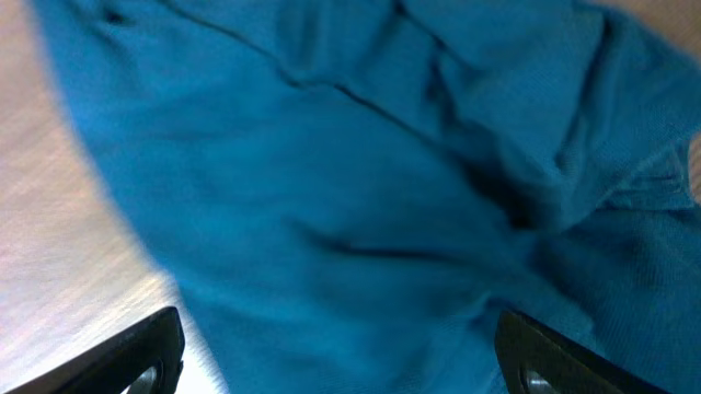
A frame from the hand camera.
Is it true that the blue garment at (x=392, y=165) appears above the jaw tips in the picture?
Yes.

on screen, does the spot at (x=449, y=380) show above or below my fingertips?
The spot at (x=449, y=380) appears below the fingertips in the camera image.

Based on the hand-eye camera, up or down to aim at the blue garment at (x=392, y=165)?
Needs to go up.

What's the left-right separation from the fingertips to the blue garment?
That's 2.0 centimetres to the right.

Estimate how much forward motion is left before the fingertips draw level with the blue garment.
About 7.7 centimetres along the axis.

